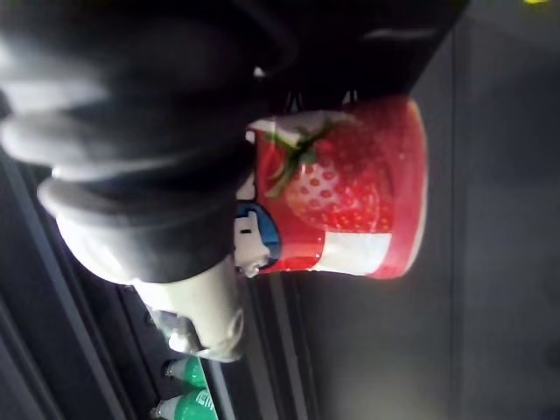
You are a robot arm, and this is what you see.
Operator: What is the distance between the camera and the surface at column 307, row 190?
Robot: It's roughly 86 mm from the lens.
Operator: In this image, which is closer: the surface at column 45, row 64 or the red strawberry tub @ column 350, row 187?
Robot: The closer one is the surface at column 45, row 64.
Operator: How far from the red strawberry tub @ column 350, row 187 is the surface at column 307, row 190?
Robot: Somewhere around 14 mm.
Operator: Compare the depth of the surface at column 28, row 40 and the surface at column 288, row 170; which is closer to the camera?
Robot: the surface at column 28, row 40
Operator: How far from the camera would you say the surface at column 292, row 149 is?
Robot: About 84 mm from the camera.
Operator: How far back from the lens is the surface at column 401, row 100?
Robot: Estimated at 81 mm.
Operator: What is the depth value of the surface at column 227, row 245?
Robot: 75 mm or so.
